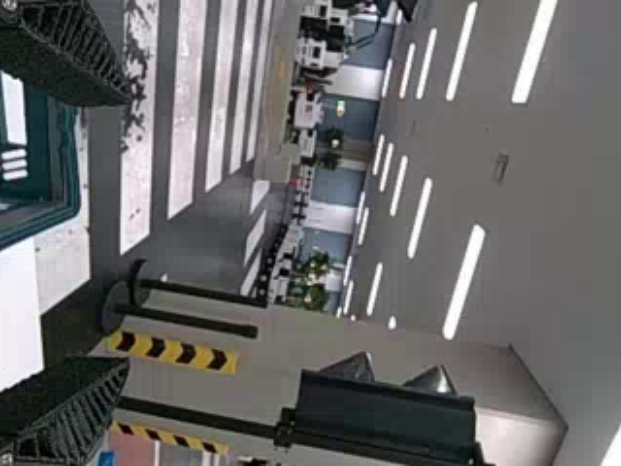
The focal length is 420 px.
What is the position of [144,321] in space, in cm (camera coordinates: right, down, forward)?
(-105.5, 56.1, 261.8)

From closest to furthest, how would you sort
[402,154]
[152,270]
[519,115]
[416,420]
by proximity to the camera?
[416,420], [152,270], [519,115], [402,154]

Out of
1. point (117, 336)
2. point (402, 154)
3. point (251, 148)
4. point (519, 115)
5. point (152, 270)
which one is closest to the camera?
point (117, 336)

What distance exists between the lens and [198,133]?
352.4 centimetres

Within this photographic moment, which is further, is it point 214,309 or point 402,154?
point 402,154

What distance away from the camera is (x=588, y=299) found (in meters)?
2.433

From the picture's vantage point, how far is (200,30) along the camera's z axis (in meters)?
3.132

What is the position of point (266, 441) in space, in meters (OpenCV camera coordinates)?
(-0.273, 1.293, 2.590)

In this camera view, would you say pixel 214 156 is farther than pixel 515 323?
Yes

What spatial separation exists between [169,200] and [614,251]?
111.55 inches

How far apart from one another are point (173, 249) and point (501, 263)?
272.4 cm

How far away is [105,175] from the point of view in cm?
213.7

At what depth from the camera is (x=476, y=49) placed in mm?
5298

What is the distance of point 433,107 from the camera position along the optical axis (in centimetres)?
706.4

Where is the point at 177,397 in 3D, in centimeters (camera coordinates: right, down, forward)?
(-81.4, 100.3, 252.9)

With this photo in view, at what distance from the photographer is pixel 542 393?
268.1cm

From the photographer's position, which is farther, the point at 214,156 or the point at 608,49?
the point at 214,156

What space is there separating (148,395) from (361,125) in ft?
42.588

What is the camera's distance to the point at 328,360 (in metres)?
2.657

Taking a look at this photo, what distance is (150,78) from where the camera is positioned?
244.7 cm

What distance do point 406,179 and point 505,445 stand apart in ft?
20.003

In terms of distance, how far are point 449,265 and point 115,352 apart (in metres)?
3.646

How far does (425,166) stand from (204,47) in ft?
14.676
